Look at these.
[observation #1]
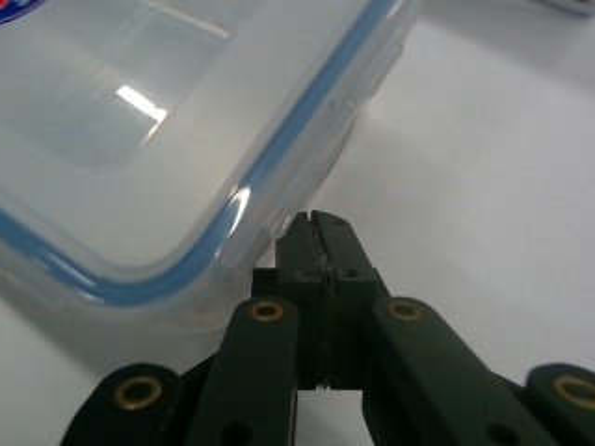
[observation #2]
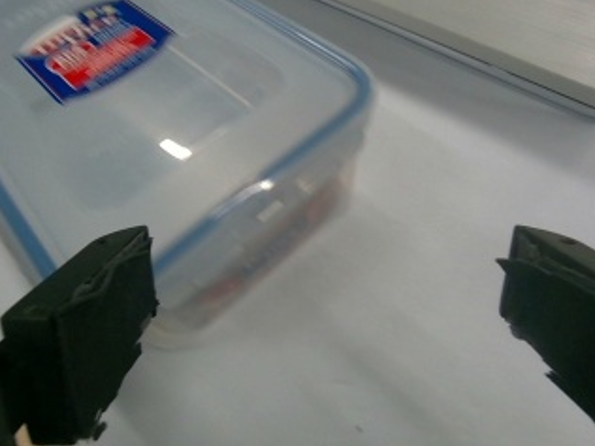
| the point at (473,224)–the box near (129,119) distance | 0.151m |
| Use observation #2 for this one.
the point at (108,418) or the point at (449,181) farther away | The point at (449,181) |
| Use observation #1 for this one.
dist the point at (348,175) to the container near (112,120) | 0.105m |
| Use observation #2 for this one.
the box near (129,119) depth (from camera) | 0.141m |
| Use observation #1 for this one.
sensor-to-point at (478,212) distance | 0.154m |
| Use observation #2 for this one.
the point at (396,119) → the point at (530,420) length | 0.151m |
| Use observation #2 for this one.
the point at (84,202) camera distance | 0.127m |
